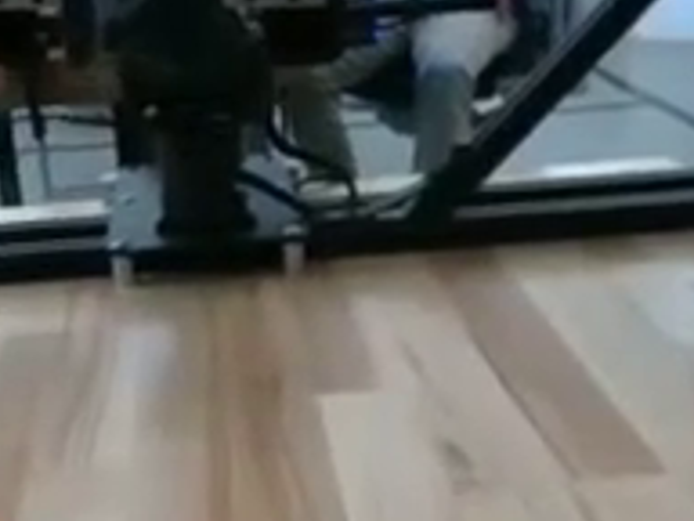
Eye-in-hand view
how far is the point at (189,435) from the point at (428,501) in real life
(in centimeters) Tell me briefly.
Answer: The distance of the point at (428,501) from the point at (189,435) is about 11.5 cm.
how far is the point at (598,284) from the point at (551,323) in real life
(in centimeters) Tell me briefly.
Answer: The distance of the point at (551,323) from the point at (598,284) is about 6.1 cm.
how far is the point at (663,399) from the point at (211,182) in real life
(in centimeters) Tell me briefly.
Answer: The distance of the point at (211,182) from the point at (663,399) is about 29.7 cm.
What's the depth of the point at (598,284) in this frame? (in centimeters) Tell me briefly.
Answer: The distance between the lens and the point at (598,284) is 66.6 cm.
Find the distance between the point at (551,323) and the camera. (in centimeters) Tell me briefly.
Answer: In camera coordinates, the point at (551,323) has a depth of 61.8 cm.
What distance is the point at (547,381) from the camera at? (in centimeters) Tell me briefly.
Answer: The distance between the lens and the point at (547,381) is 55.4 cm.
